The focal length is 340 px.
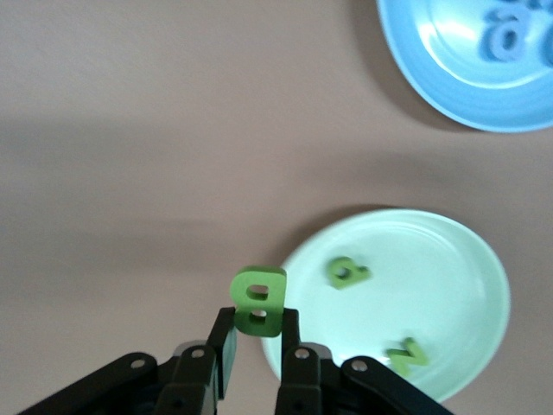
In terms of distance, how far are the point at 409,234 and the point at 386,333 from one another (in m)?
0.10

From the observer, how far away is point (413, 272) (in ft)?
0.92

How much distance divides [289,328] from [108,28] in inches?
8.77

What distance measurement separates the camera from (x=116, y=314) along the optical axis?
0.943 ft

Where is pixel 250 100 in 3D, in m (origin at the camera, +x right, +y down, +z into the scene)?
(-0.021, -0.079, 0.238)

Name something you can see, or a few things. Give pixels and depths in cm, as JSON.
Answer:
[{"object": "green plate", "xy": [450, 259], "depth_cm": 27.4}, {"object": "blue plate", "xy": [450, 78], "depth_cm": 23.0}]

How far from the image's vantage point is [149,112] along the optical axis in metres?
0.24

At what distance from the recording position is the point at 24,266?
0.889 ft

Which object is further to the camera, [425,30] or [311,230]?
[311,230]

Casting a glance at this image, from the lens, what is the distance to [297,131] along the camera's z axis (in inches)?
9.69

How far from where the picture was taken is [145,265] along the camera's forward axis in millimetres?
274

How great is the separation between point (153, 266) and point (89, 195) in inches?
2.91

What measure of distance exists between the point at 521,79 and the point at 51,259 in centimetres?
38.2

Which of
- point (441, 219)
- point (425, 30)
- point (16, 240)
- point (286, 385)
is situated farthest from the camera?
point (16, 240)

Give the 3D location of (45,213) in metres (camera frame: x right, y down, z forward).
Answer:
(-0.182, 0.001, 0.258)

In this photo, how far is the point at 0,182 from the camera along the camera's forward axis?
0.25 meters

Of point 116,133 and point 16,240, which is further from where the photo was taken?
point 16,240

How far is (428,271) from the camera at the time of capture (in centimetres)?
27.9
